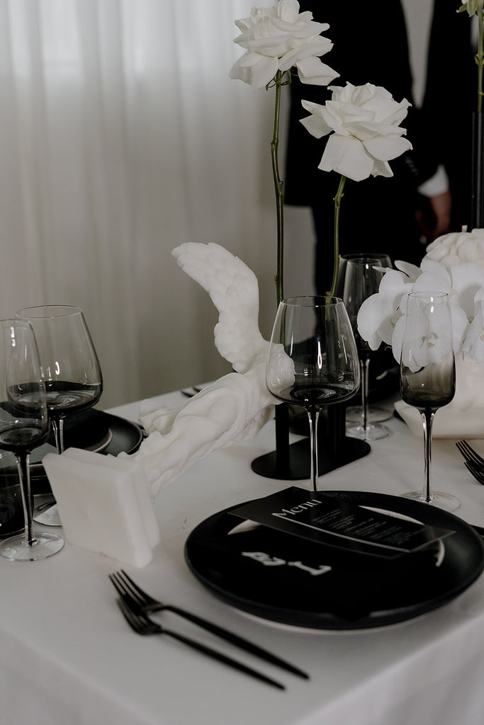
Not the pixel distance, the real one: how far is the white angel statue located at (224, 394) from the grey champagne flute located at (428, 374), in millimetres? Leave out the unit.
204

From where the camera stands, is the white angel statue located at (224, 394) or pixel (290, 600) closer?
pixel (290, 600)

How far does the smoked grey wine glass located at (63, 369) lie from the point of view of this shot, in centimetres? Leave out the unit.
119.9

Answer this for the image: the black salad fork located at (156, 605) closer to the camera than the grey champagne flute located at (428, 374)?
yes

